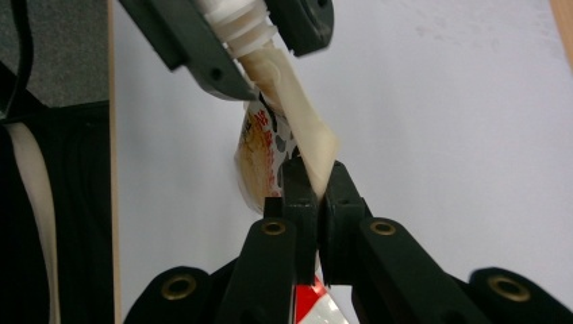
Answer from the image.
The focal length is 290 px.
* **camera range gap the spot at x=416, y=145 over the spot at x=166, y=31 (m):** 0.22
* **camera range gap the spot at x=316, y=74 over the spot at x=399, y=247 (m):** 0.23
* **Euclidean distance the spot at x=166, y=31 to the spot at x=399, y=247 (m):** 0.08
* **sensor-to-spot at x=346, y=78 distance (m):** 0.30
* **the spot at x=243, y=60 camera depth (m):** 0.09
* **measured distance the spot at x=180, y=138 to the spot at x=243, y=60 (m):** 0.20
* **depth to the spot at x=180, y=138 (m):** 0.26
